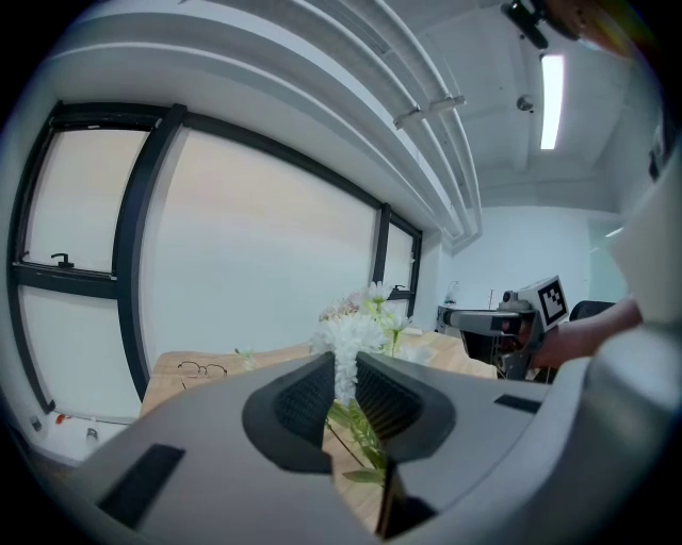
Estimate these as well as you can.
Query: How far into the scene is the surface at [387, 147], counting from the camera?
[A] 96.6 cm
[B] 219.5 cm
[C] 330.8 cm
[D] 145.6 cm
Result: [A]
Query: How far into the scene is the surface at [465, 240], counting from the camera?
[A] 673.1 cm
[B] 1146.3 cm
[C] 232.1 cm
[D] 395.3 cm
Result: [C]
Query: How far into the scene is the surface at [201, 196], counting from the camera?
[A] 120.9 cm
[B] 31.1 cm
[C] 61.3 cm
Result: [C]
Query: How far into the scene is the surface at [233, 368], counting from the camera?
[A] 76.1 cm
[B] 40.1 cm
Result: [B]
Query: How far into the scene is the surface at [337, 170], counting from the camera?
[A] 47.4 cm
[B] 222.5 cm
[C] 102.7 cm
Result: [C]
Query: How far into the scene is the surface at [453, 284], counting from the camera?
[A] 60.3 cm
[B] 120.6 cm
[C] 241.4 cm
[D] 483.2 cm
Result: [C]
